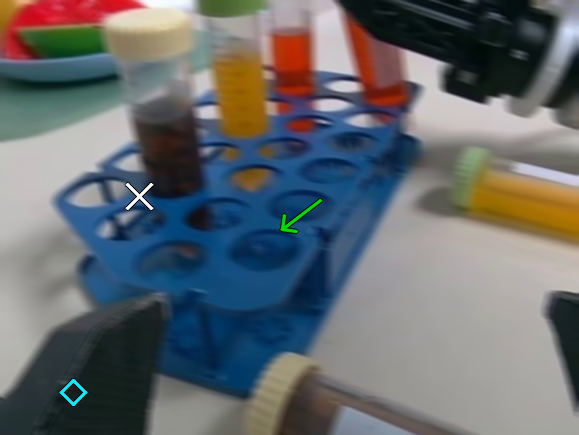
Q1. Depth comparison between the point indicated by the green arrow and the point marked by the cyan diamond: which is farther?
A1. point indicated by the green arrow

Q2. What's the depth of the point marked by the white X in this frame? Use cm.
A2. 26.0

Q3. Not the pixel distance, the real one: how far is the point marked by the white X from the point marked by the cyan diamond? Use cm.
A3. 20.0

